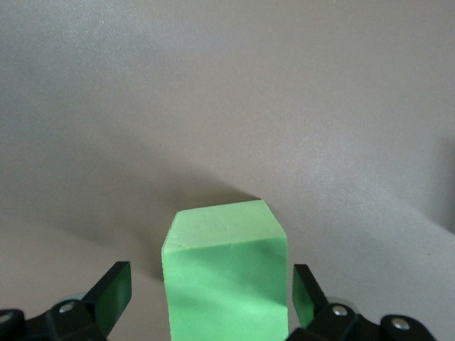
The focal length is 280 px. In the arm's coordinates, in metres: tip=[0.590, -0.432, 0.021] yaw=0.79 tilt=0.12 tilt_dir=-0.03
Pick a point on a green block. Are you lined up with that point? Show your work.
Green block: pixel (225, 251)
Spot straight below the gripper: (212, 277)
Offset right in the picture: about 0.006 m
Offset up in the picture: about 0.035 m
Picture right, in the arm's axes = (cos(yaw), sin(yaw)) = (cos(0.79), sin(0.79)) = (0.704, 0.710)
Picture up, in the arm's axes = (-sin(yaw), cos(yaw)) = (-0.710, 0.704)
Move = offset right * picture right + offset up * picture up = 0.006 * (0.704, 0.710) + 0.035 * (-0.710, 0.704) = (-0.021, 0.029) m
New position = tip + move = (0.590, -0.432) + (-0.021, 0.029) = (0.569, -0.403) m
Distance to move = sqrt((-0.021)^2 + 0.029^2) = 0.036 m
Lined up (within 0.02 m)? 0.036 >= 0.02, so no
